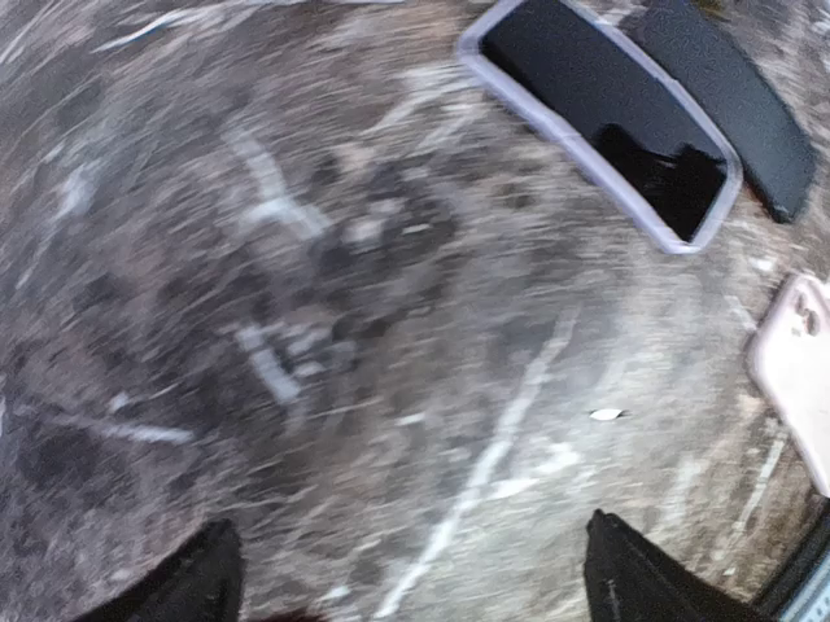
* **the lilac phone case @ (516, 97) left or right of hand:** Right.
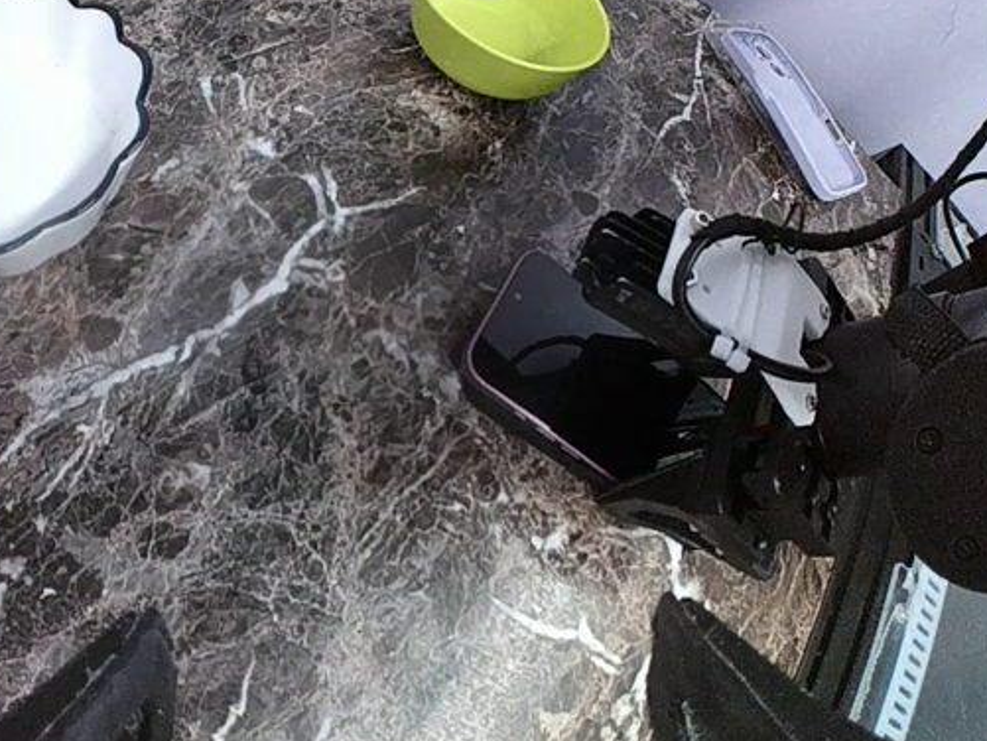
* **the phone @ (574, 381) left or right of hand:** Right.
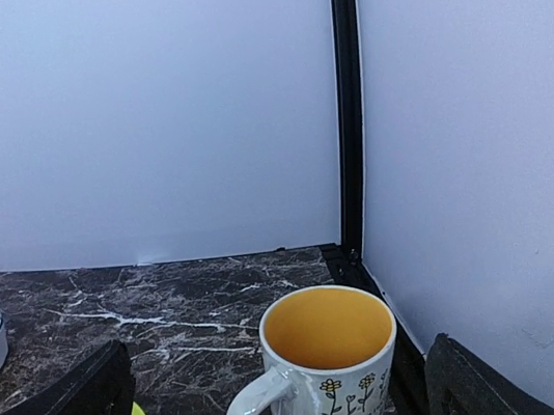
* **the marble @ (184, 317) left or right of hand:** Left.
